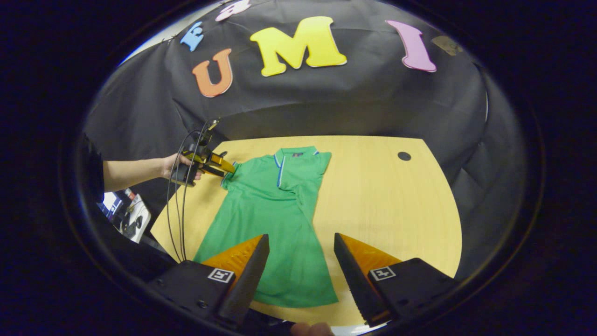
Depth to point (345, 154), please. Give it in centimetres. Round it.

53

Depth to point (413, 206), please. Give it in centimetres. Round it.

30

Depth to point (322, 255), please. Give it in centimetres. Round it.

27

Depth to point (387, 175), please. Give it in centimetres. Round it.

41

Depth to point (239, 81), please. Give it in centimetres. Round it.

53

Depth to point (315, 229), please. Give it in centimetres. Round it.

33

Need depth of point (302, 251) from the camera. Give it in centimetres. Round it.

28

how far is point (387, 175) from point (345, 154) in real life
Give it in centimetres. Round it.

18

